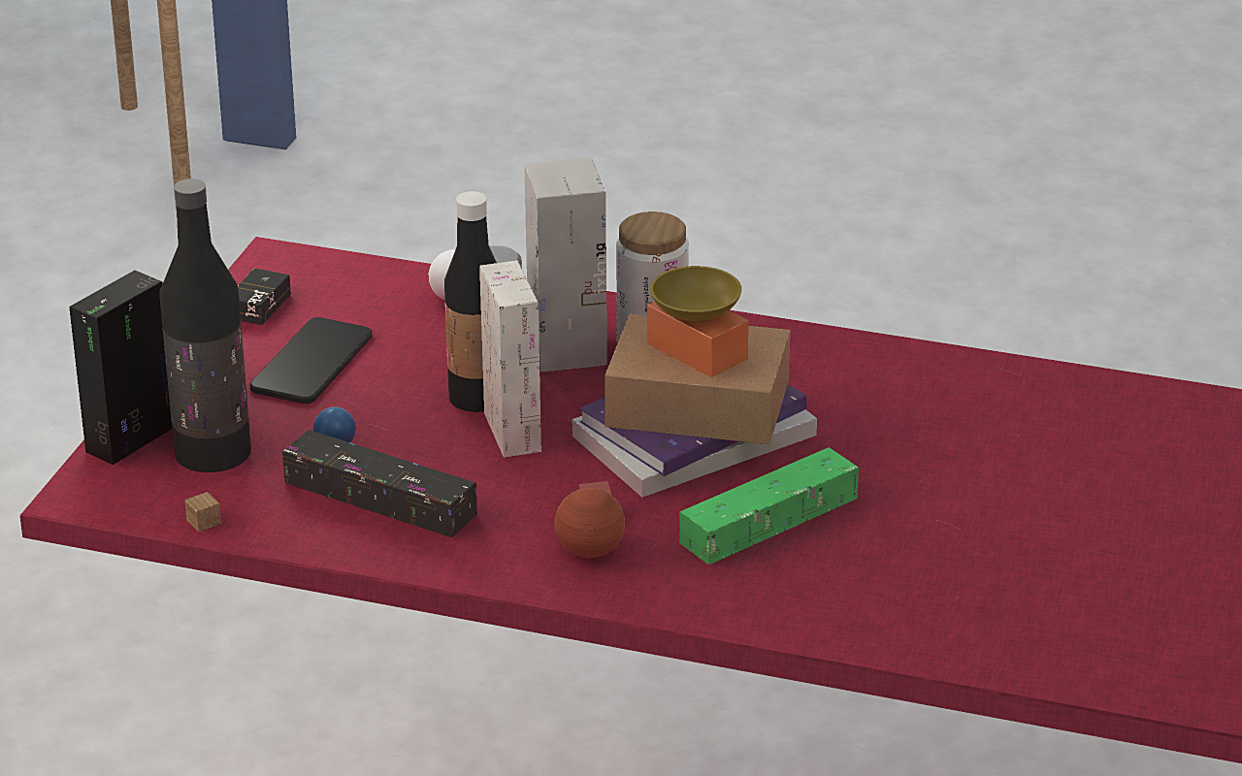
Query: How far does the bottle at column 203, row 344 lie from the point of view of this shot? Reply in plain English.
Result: 3.0 metres, roughly.
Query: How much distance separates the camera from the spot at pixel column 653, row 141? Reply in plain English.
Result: The spot at pixel column 653, row 141 sits about 5.1 metres away.
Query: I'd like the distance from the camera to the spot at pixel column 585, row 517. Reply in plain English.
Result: The depth is 2.9 metres.
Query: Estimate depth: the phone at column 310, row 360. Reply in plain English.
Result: I'd say 3.2 metres.
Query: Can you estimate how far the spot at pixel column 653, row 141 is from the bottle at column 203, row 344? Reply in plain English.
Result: Around 2.1 metres.
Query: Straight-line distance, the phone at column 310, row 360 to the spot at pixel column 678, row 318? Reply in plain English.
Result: approx 0.4 metres
